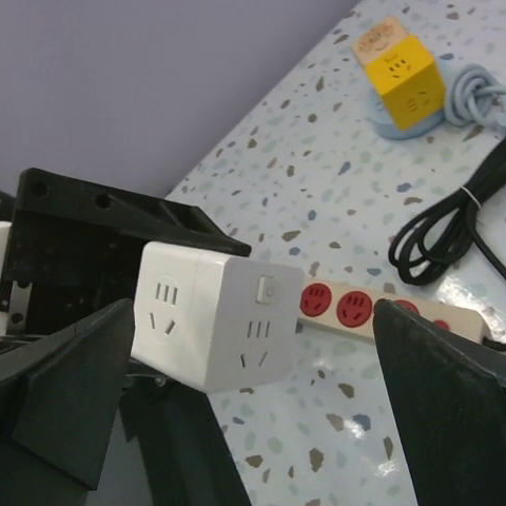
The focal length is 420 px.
**Which direction, right or left, would the plug seen at (217, 313) need to go to end up on the other side of the yellow cube seen at (404, 74) as seen by the camera?
(a) left
(b) right**
(b) right

**Which side of the image centre is crowded by the yellow cube seen at (404, 74), right or left?
(a) left
(b) right**
(b) right

**If paint floods the photo upward from the bottom, does the yellow cube seen at (404, 74) stay clear of it longer than the plug seen at (217, 313)?
(a) no
(b) yes**
(b) yes

**If a radar at the camera scanned the scene, which of the yellow cube seen at (404, 74) or the plug seen at (217, 313) would give the longer echo delay?
(a) the plug
(b) the yellow cube**
(b) the yellow cube

